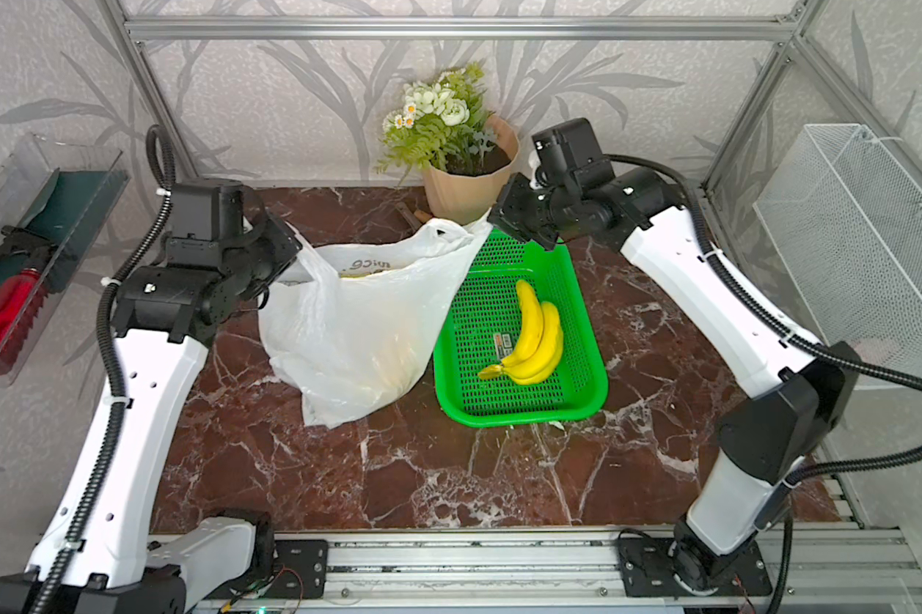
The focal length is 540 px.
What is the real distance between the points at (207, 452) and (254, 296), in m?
0.37
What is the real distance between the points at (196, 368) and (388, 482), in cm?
47.3
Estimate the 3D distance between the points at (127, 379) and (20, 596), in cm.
14.7
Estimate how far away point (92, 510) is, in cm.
38.5
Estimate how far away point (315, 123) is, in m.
1.15
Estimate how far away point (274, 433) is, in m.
0.88
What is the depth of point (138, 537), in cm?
40.2
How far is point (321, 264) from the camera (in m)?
0.74
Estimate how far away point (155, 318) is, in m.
0.45
